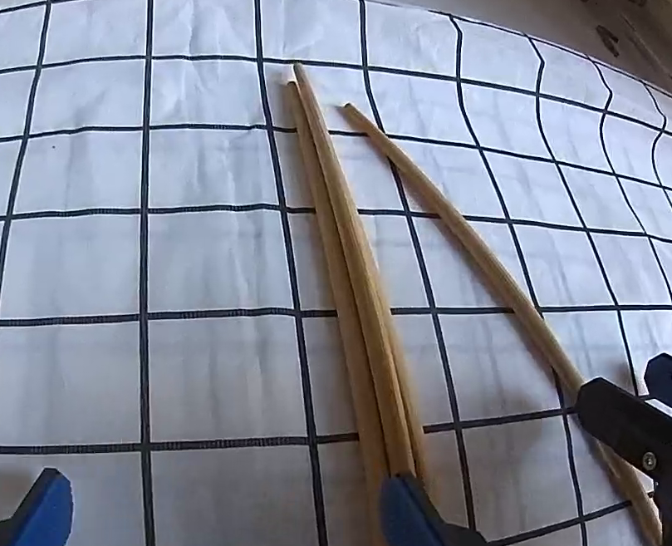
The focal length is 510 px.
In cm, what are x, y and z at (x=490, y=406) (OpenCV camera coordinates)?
(5.2, 4.1, 15.7)

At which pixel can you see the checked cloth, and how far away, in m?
(95, 252), 0.145 m

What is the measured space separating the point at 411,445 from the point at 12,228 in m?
0.143

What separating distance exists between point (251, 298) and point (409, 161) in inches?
3.40

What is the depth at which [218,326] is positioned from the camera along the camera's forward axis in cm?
14.4

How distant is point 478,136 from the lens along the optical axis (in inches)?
8.73

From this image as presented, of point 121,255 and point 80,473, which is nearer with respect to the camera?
point 80,473

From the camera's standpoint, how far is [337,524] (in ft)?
0.413

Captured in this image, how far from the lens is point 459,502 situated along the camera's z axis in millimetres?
138

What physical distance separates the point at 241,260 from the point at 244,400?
1.76 inches

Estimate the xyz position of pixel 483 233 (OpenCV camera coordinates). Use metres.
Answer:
(0.058, -0.016, 0.193)

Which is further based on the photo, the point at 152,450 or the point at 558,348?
the point at 558,348

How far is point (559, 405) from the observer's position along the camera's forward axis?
0.165m

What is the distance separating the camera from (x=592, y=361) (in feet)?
0.588

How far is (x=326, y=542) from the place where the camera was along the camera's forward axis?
0.123 meters

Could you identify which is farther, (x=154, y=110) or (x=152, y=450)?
(x=154, y=110)

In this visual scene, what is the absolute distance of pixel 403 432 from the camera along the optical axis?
0.449 ft

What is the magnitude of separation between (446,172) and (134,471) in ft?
0.523
